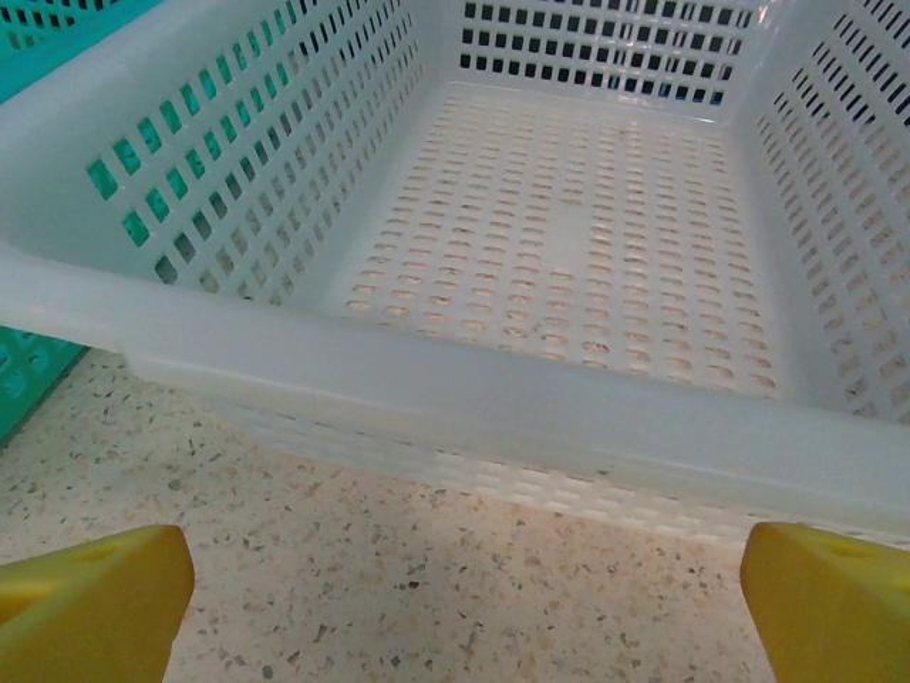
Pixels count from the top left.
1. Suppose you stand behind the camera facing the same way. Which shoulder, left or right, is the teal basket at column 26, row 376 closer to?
left
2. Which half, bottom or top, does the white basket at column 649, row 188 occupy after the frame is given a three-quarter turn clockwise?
top
